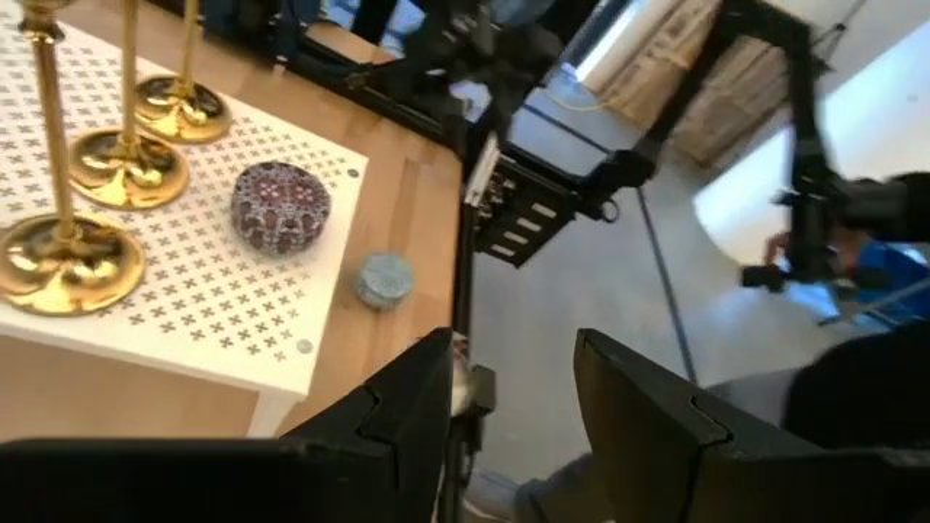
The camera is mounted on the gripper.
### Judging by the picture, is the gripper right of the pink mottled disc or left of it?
right

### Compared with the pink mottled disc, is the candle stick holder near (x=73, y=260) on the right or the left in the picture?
left

